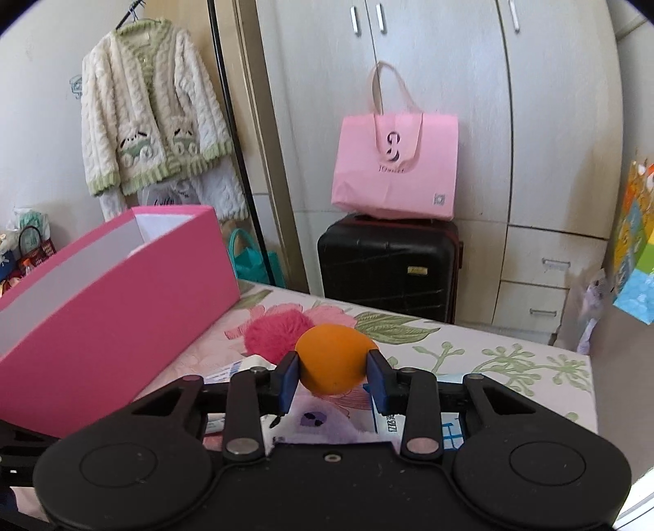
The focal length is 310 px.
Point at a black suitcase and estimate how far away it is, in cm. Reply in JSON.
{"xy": [403, 266], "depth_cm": 69.6}
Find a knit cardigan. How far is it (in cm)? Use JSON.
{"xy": [153, 122], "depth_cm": 77.8}
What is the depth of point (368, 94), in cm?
70.1
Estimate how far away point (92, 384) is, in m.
0.180
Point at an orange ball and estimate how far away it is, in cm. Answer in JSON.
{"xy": [332, 353], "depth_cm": 13.0}
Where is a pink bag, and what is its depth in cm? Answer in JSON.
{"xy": [396, 163], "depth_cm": 67.4}
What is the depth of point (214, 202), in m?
1.158
